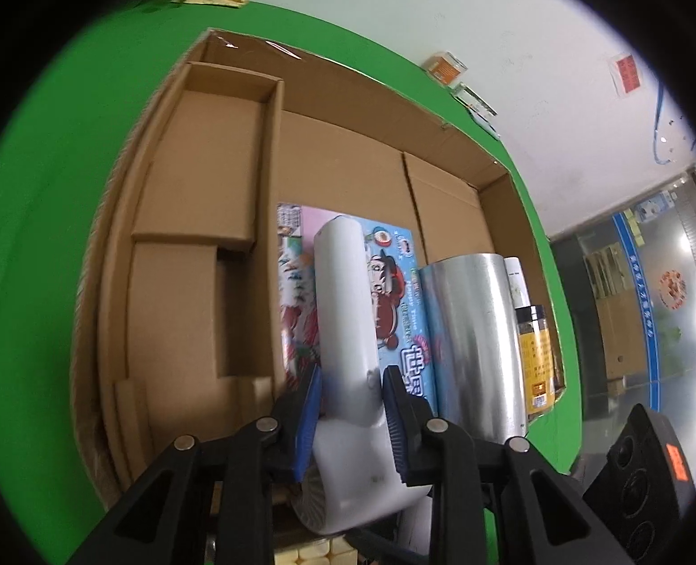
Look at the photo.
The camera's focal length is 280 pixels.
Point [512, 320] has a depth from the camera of 187 mm.
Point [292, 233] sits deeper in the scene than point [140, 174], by 58 mm.
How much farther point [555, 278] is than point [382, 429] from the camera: 475 mm.
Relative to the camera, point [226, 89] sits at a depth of 152 mm.
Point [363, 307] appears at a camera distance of 132 mm.
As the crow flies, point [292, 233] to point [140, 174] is 100 mm.
